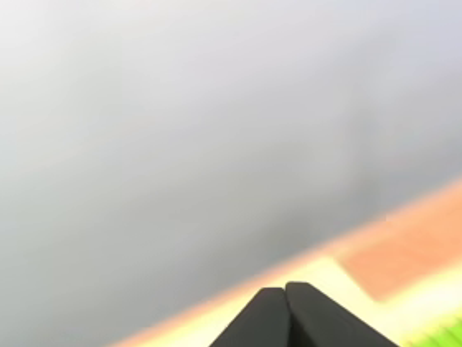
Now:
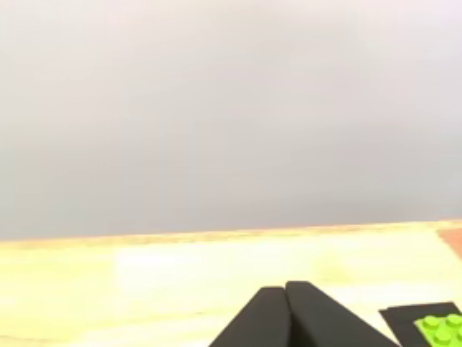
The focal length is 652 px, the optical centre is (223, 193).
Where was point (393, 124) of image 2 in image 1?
[269, 78]
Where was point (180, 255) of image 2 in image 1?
out of view
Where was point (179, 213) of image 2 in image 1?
[100, 223]
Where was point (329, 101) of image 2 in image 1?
[204, 79]
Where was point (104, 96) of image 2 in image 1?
out of view
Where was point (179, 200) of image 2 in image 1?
[96, 212]
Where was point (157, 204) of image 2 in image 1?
[77, 222]
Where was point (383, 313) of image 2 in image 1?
out of view
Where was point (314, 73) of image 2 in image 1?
[183, 60]
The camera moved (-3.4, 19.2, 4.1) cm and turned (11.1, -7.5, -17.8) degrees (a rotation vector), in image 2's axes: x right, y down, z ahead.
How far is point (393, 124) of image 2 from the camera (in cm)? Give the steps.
Same point in image 1: (269, 78)
Lens distortion: small
With the camera's turn undone = (269, 78) rotated by (-11.1, 7.5, 17.8) degrees = (368, 236)
Parallax in y = 236 - 124 = 112 px
Pixels from centre = 236 - 193 = 43 px
Depth = (focal length · move down - pixels from centre · move ahead) / parallax = (652 · 19.2 - 43 · 4.1) / 112 = (12518.4 - 176.3) / 112 = 12342.1 / 112 = 110.2 cm
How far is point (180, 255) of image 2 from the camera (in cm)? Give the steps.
Same point in image 1: out of view, so can't triangulate
Depth by eye ≈ 50.0 cm
